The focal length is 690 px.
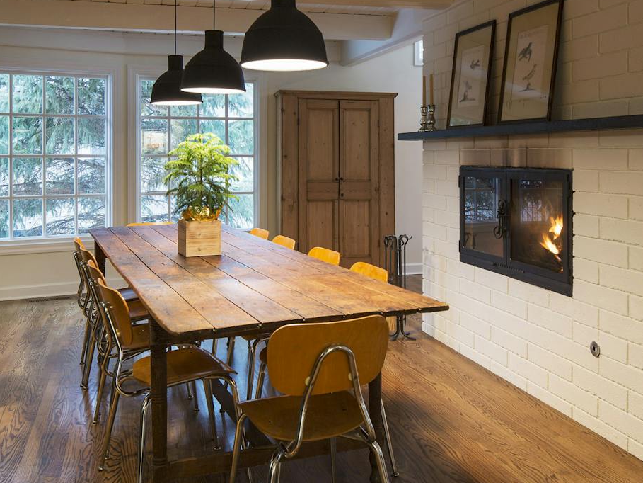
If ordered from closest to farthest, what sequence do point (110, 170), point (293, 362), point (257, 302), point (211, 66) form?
point (293, 362) → point (257, 302) → point (211, 66) → point (110, 170)

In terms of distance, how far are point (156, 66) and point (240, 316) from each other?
16.9 feet

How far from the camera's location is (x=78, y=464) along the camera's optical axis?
3.05 metres

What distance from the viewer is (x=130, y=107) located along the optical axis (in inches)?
270

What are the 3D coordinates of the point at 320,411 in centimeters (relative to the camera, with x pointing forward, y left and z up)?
(246, 1, -60)

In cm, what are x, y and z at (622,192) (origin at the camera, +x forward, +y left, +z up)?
(316, -139, 23)

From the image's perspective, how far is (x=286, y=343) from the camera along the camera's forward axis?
2136 mm

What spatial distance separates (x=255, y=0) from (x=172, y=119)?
8.72ft

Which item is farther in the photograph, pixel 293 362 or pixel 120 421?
pixel 120 421

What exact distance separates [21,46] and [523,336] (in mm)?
5231

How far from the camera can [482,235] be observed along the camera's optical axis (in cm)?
434

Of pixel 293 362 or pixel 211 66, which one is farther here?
pixel 211 66

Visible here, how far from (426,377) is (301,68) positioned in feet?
6.98

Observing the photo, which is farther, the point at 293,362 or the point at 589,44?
the point at 589,44

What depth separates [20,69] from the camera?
6441mm

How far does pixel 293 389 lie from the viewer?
2214 millimetres

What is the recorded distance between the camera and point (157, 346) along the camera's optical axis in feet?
8.20

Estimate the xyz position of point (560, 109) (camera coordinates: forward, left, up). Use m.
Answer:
(3.59, -1.26, 0.70)

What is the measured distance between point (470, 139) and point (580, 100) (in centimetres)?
108

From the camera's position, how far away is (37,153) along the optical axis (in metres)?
6.66

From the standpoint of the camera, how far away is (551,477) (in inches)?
115

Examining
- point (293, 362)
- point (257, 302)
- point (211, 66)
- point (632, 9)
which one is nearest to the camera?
point (293, 362)

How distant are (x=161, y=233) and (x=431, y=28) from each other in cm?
248
